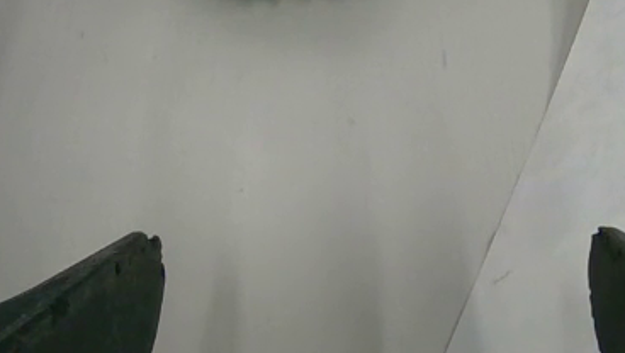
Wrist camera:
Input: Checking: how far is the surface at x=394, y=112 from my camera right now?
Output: The image puts the surface at x=394, y=112 at a depth of 22.4 cm.
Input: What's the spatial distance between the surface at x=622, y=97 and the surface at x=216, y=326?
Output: The vector from the surface at x=622, y=97 to the surface at x=216, y=326 has a length of 13.8 cm.
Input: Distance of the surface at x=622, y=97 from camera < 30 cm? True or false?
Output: true
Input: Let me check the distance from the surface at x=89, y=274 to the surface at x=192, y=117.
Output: The 3D distance between the surface at x=89, y=274 and the surface at x=192, y=117 comes to 11.0 cm.
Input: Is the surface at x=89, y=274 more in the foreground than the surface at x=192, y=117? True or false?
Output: true
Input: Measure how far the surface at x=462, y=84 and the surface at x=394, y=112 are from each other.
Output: The surface at x=394, y=112 lies at a distance from the surface at x=462, y=84 of about 2.4 cm.
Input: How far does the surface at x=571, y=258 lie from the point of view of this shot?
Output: Along the camera's viewing axis, the surface at x=571, y=258 is 20.0 cm out.
